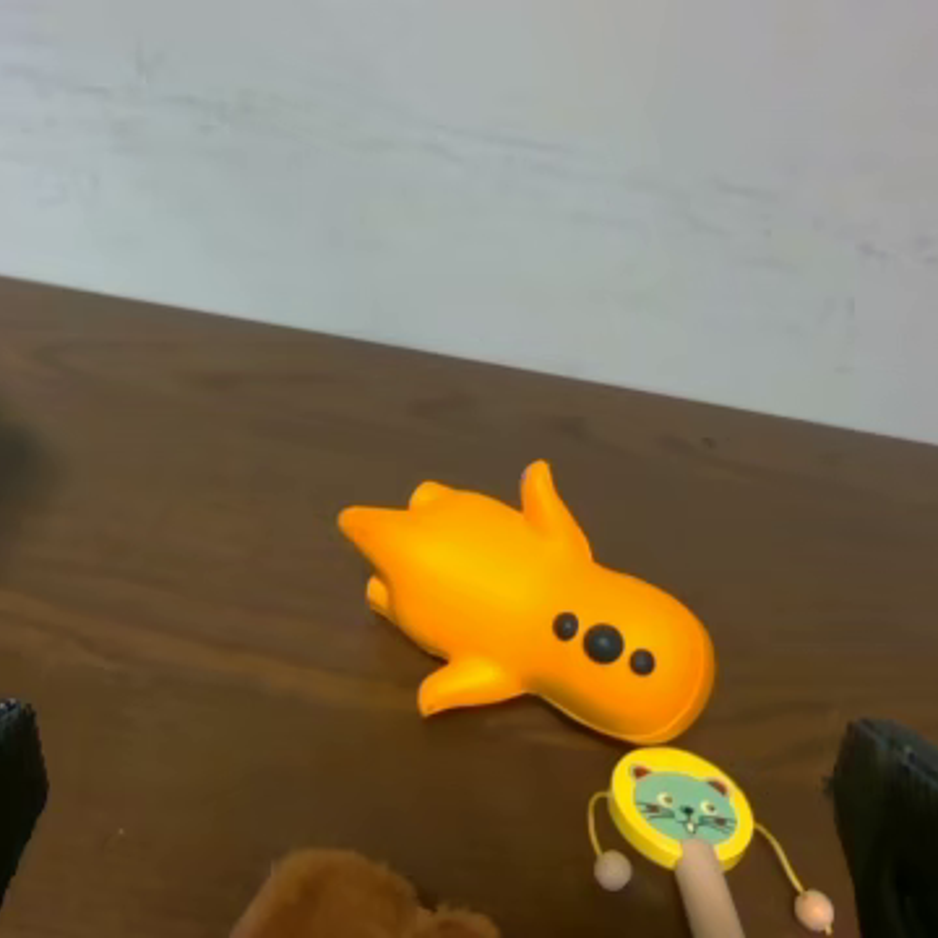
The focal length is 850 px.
**Alignment to the brown plush toy at [329, 897], two components please: lateral and vertical.
1: right 0.024 metres / up 0.102 metres 2: right 0.024 metres / down 0.102 metres 3: left 0.024 metres / down 0.102 metres 4: left 0.024 metres / up 0.102 metres**
3

**How far past the fingertips, in the pointing direction, is the brown plush toy at [329, 897]?
1: 0.064 metres 2: 0.031 metres**
1

**how far the orange toy at [545, 626] from gripper fingers
1: 0.388 metres 2: 0.706 metres 3: 0.214 metres**
3

